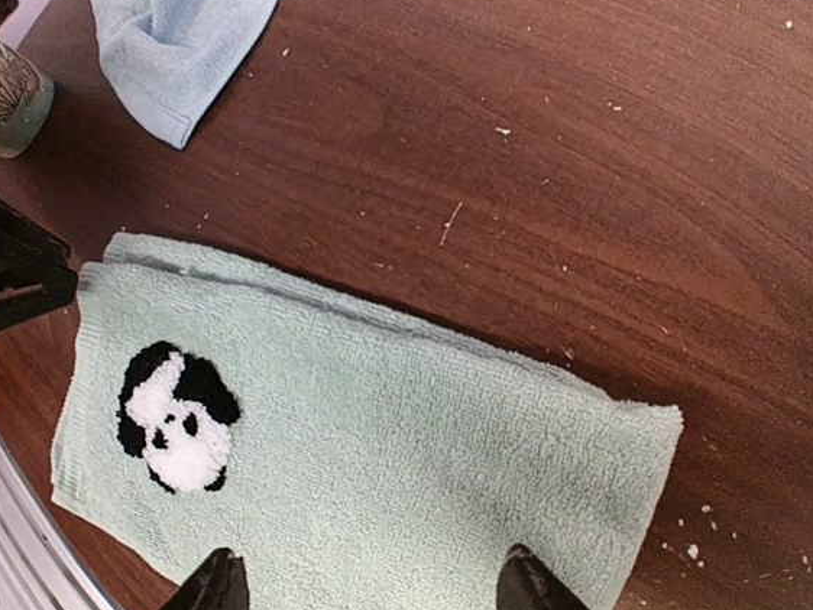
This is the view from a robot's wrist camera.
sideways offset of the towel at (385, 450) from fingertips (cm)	right: 0.6
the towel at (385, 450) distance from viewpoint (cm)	16.2
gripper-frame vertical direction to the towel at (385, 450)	down
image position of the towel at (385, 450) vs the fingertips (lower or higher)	higher
